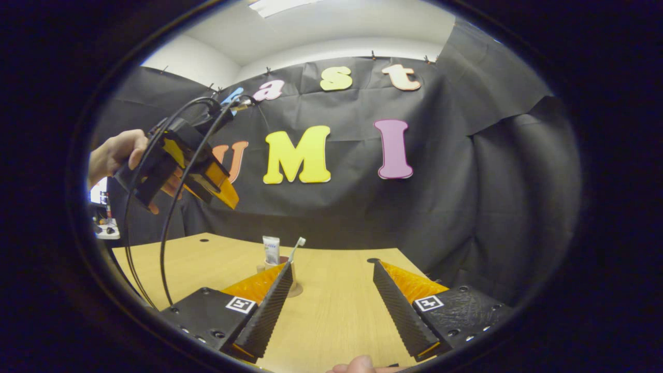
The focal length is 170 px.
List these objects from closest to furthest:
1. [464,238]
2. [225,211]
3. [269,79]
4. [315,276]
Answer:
[315,276]
[464,238]
[225,211]
[269,79]

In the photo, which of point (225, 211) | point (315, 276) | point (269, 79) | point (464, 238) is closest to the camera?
point (315, 276)

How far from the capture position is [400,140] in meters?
0.650

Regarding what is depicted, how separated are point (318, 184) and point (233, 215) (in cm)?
51.3

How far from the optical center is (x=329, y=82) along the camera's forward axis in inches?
31.65

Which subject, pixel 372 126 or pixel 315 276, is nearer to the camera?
pixel 315 276

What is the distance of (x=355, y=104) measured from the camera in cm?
75.3

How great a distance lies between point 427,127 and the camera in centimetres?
64.2

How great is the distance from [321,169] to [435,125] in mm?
612

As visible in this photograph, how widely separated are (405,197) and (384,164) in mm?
180

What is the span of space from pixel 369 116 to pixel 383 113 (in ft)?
0.231

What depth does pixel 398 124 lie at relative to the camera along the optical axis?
0.658 m

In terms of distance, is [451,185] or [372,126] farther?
[372,126]

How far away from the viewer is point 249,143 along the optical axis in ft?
2.794

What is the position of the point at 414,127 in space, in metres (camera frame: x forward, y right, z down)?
(0.649, 0.375, -0.333)

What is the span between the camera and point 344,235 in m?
0.699

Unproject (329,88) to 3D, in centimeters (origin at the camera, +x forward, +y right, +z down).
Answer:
(80.2, -2.4, -68.7)

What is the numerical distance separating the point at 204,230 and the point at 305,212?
758mm

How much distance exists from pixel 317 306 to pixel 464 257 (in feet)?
2.408

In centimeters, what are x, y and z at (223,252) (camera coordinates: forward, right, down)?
(56.4, -48.0, 30.4)

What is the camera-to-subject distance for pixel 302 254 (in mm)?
645

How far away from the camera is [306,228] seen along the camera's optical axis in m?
0.723
